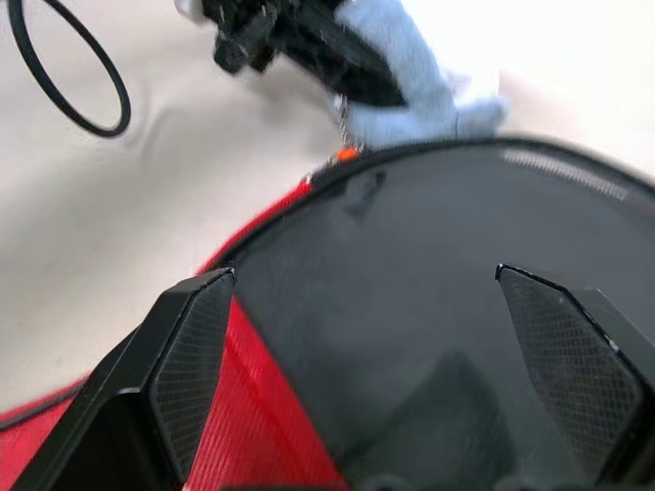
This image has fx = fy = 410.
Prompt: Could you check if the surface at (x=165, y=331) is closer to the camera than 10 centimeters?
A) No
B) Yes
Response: B

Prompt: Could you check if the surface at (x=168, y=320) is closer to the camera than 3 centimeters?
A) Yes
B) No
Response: B

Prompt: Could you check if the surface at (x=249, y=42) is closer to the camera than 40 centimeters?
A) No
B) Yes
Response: B

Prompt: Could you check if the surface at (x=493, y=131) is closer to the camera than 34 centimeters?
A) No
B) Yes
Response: B

